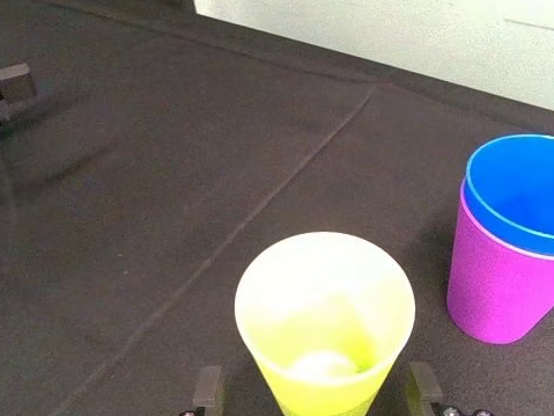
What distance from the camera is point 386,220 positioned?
298 mm

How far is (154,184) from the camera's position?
1.121 ft

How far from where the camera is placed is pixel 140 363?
0.238m

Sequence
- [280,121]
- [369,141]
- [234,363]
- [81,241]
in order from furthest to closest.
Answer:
1. [280,121]
2. [369,141]
3. [81,241]
4. [234,363]

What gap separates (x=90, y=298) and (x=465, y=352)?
0.214 m

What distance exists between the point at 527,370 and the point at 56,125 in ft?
1.321

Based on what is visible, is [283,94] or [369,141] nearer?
[369,141]

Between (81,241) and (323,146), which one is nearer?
(81,241)

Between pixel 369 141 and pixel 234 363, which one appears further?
pixel 369 141

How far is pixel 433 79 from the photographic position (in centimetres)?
41.2

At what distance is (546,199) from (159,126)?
30.0cm

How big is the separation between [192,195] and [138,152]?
0.246 ft

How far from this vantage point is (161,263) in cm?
28.6

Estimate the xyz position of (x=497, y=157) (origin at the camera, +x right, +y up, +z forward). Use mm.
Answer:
(101, 23, 208)

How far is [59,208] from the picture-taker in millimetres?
330

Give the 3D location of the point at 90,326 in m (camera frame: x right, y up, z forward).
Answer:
(-0.106, -0.067, 0.257)

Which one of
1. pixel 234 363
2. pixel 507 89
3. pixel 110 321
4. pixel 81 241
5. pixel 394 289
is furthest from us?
pixel 507 89

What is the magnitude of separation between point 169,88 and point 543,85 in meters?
0.491

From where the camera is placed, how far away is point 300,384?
142 mm

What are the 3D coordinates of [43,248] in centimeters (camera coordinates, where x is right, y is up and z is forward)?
(-15.5, -2.7, 30.3)

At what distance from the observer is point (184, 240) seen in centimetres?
29.9

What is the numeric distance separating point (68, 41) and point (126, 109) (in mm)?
183

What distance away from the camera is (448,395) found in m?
0.213
